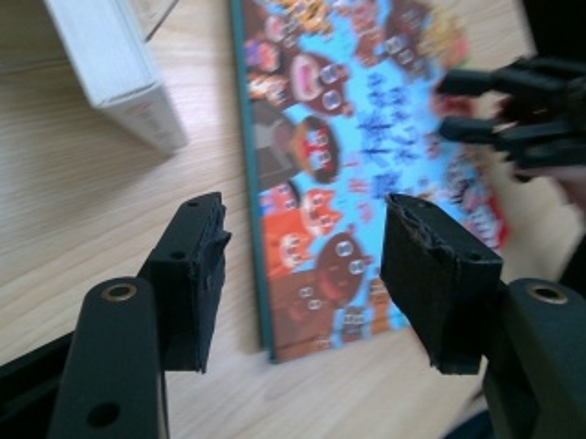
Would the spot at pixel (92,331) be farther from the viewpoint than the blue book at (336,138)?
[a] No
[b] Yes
a
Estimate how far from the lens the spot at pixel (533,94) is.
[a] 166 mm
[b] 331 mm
b
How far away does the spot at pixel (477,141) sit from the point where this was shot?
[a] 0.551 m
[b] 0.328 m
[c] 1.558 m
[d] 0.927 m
b
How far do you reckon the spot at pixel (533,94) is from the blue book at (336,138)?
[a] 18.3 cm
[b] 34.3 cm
a
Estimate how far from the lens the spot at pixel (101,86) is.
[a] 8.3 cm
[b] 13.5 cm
a
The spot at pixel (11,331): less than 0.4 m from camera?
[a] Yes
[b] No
a
